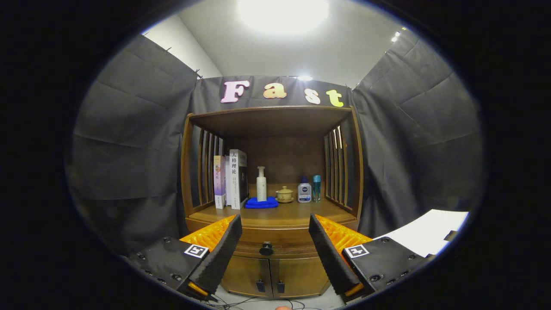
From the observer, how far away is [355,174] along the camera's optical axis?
36.8 cm

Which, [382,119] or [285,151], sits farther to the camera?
[382,119]

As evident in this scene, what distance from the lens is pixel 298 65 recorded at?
6.924 ft

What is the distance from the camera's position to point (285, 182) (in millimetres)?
698

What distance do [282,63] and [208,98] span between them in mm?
1901

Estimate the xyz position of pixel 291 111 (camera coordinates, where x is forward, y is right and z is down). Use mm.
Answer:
(416, 39, -176)

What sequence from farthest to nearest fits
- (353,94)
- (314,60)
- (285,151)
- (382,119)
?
(314,60) → (353,94) → (382,119) → (285,151)

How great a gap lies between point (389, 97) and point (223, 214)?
1515 millimetres

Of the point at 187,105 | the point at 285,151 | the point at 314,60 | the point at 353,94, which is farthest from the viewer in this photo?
the point at 314,60

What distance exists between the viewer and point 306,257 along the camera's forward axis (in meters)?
0.32

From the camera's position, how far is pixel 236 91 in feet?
4.04

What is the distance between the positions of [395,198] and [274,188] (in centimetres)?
86.5

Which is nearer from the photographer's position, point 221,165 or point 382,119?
point 221,165

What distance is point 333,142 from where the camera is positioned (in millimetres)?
572

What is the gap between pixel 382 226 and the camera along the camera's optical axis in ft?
2.42

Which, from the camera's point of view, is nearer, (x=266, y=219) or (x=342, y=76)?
(x=266, y=219)

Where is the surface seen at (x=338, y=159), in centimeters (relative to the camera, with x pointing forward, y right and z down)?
(50.8, 22.9, -0.6)

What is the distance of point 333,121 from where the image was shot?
1.617ft

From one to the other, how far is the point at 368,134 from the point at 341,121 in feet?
2.79

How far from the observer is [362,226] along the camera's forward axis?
0.93 m

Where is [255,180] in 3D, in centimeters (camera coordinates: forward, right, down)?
(70.0, -12.3, 11.5)

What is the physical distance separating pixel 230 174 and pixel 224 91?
46.84 inches

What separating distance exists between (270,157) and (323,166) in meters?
0.28
